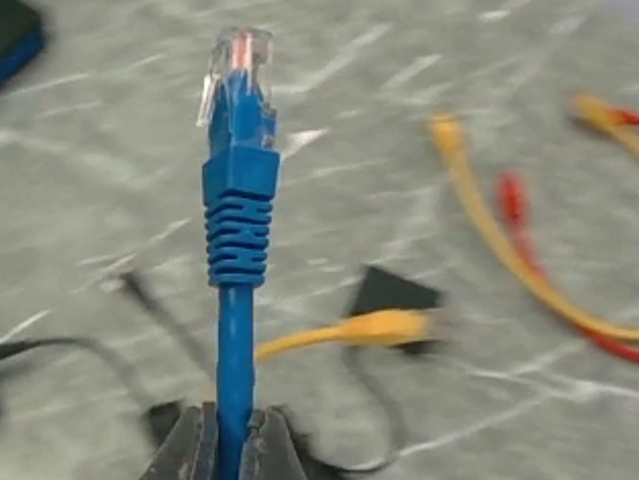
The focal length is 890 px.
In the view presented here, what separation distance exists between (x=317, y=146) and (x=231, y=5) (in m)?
0.127

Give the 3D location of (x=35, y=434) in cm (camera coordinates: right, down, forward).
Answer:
(-14.7, 10.0, 44.4)

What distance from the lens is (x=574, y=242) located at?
584 millimetres

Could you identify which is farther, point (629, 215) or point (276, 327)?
point (629, 215)

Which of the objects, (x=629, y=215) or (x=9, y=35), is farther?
(x=629, y=215)

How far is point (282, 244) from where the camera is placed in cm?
53.5

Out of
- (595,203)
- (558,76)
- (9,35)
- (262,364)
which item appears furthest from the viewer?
(558,76)

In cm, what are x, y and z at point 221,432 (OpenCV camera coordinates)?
(-1.5, 2.8, 12.9)

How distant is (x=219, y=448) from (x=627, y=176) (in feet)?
1.811

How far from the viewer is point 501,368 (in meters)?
0.523

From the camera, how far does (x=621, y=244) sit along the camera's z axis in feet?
1.938

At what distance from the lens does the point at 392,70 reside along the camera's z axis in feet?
2.057

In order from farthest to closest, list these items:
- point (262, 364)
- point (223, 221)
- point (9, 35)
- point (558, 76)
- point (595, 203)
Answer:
point (558, 76) → point (595, 203) → point (9, 35) → point (262, 364) → point (223, 221)

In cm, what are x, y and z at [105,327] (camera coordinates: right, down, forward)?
(-11.9, 4.9, 48.2)

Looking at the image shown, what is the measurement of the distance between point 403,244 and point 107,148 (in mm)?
191

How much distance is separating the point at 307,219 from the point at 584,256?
0.182 metres

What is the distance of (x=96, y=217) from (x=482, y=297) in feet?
0.778

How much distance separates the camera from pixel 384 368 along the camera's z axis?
19.91 inches

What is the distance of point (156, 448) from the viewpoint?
1.479ft

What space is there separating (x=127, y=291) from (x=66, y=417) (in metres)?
0.082

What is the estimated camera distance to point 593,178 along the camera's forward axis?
0.615 m

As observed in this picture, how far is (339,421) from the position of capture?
48.3cm

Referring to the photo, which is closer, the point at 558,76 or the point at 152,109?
the point at 152,109
